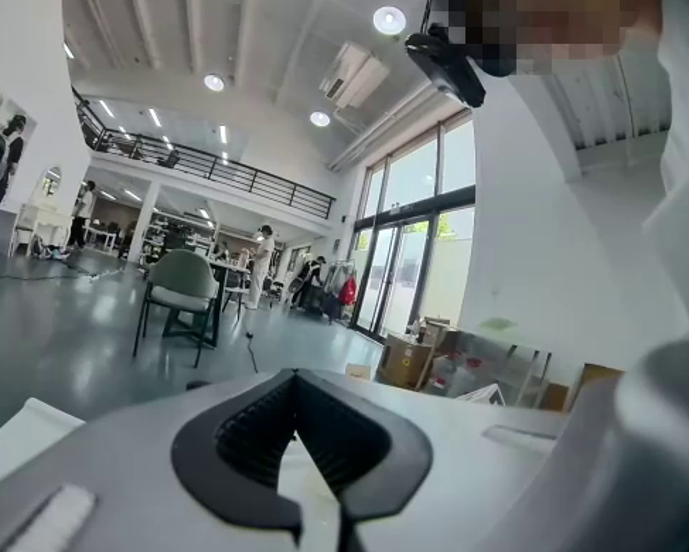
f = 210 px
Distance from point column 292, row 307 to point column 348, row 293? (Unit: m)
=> about 1.718 m
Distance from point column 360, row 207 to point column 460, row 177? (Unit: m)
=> about 3.093 m
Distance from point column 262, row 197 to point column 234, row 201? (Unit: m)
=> about 0.817 m
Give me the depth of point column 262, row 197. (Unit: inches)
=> about 217.0 in
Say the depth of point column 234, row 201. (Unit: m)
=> about 5.174 m
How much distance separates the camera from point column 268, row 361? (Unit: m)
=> about 1.792 m
